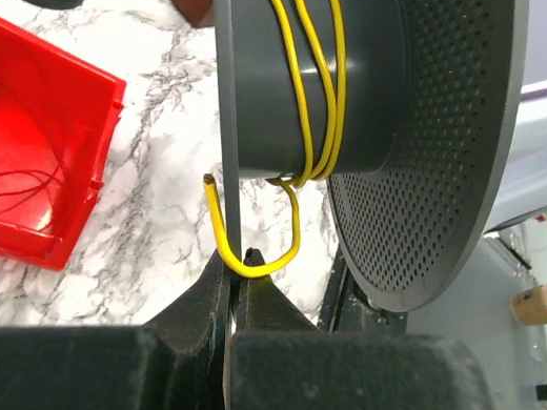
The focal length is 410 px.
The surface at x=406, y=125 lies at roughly 6.3 inches from the camera.
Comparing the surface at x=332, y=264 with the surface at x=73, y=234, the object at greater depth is the surface at x=332, y=264.
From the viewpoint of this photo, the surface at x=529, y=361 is 33.3 inches away.
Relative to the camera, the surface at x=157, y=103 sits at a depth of 20.0 inches.
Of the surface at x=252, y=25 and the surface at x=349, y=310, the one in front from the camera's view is the surface at x=252, y=25.
